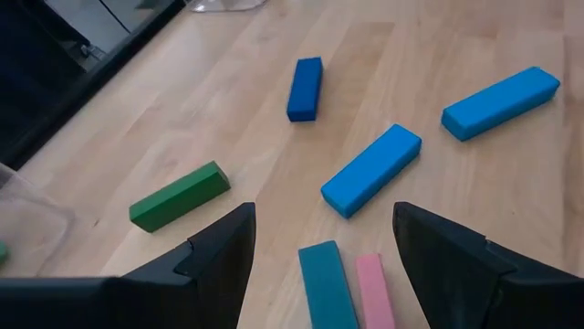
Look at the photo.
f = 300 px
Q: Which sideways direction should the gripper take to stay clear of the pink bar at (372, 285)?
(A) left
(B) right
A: A
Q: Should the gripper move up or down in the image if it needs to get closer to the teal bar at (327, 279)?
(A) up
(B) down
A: B
